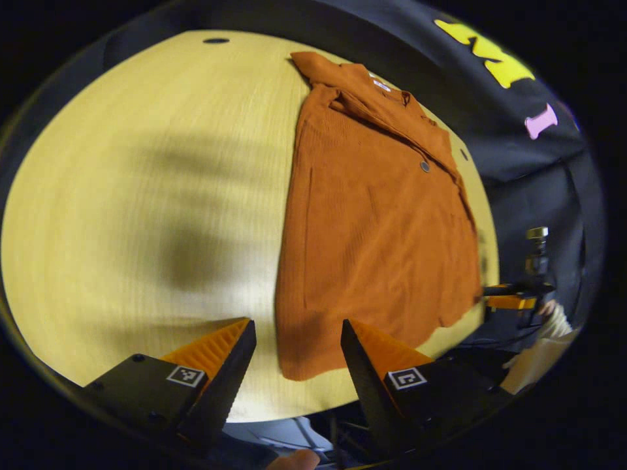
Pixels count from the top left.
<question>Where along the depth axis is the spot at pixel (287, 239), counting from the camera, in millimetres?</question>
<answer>157 millimetres, roughly.</answer>
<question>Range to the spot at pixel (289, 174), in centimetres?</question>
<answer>Around 16.8 centimetres.</answer>
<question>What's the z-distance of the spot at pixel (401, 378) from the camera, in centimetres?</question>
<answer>The depth is 6.1 centimetres.</answer>
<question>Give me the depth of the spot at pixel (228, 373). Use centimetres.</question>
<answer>Depth: 7.5 centimetres.</answer>
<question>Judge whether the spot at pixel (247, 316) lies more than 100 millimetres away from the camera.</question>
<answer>Yes.</answer>
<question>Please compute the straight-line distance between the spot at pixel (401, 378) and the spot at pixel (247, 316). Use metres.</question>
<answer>Close to 0.114 metres.</answer>
